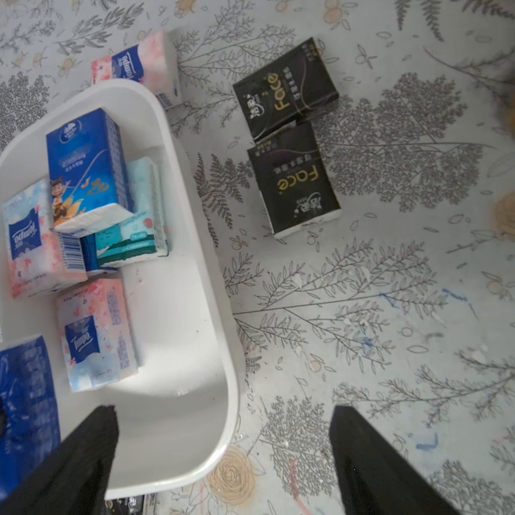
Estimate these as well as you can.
Question: What's the forward offset of the dark blue packet near <11, 374> from the fingertips along the tool axis? Use cm.
Answer: ~4.1 cm

Question: State the lateral offset of the dark blue packet near <11, 374> with respect to the gripper tips. Use cm.
Answer: 10.7 cm left

